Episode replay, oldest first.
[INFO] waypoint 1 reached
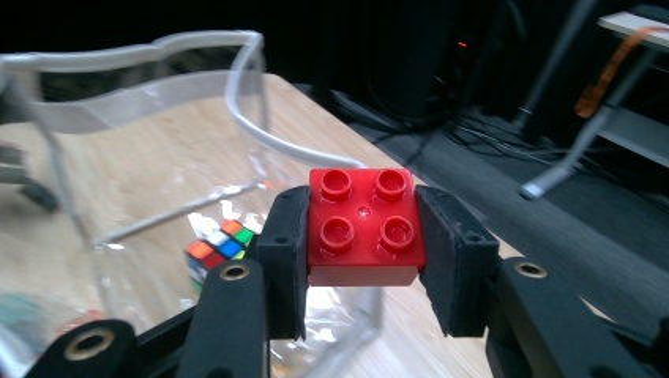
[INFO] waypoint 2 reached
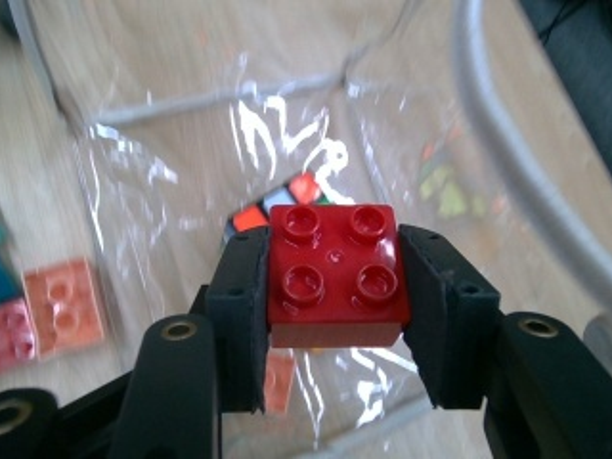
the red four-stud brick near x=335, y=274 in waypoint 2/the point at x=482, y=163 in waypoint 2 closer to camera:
The red four-stud brick near x=335, y=274 in waypoint 2.
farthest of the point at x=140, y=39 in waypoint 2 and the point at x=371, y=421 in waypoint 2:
The point at x=140, y=39 in waypoint 2.
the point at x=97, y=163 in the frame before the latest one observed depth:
44.8 centimetres.
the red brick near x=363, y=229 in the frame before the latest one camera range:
9.5 centimetres.
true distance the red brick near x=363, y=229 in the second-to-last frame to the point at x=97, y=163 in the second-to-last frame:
47.8 centimetres.
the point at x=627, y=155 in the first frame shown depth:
171.1 centimetres.
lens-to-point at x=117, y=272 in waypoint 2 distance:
24.7 centimetres.
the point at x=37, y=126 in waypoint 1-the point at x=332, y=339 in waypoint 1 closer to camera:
The point at x=37, y=126 in waypoint 1.
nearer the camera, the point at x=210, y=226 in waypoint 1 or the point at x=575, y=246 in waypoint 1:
The point at x=210, y=226 in waypoint 1.
